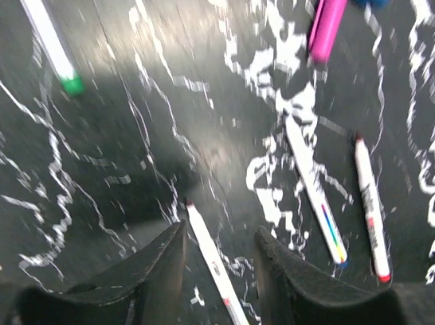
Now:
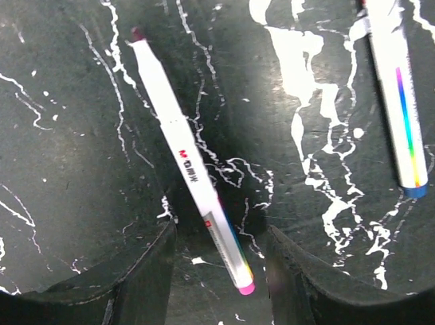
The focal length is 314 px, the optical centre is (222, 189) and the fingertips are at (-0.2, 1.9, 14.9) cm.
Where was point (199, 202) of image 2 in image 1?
[220, 290]
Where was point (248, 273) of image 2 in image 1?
out of view
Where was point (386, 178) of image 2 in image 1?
[324, 257]
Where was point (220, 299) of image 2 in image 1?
out of view
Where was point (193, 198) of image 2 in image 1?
[217, 286]
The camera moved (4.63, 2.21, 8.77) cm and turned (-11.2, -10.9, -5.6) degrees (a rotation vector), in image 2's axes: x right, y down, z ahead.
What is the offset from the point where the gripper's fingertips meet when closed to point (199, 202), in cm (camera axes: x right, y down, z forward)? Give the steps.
In image 1: (220, 290)
Lens distortion: small
Corrected for the turn = (220, 290) rotated by (11.2, 10.9, 5.6) degrees = (273, 229)
Disparity in x = 273 - 199 = 74 px
Pixels from centre = 273 - 222 = 51 px
Depth = (focal length * move right - pixels from centre * move ahead) / disparity = (314 * 4.63 - 51 * 8.77) / 74 = (1453.82 - 447.27) / 74 = 1006.55 / 74 = 13.6 cm
Right of the camera = (x - centre x) * depth / focal length = (199 - 222) * 13.6 / 314 = -1.0 cm
Down from the camera = (y - centre y) * depth / focal length = (202 - 189) * 13.6 / 314 = 0.6 cm
From the fingertips = (right, down, depth) - fingertips = (-1.0, 0.6, 13.6) - (-0.2, 1.9, 14.9) = (-0.8, -1.3, -1.3) cm
If I closed now, would that point be between the fingertips? no
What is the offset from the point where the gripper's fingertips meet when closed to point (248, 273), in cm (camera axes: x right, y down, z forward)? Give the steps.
In image 1: out of view, so can't triangulate
Depth by eye ≈ 15.7 cm
Right of the camera = (x - centre x) * depth / focal length = (248 - 222) * 15.7 / 314 = 1.3 cm
Down from the camera = (y - centre y) * depth / focal length = (273 - 189) * 15.7 / 314 = 4.2 cm
From the fingertips = (right, down, depth) - fingertips = (1.3, 4.2, 15.7) - (-0.2, 1.9, 14.9) = (1.5, 2.3, 0.8) cm
If I closed now, would that point be between the fingertips? no
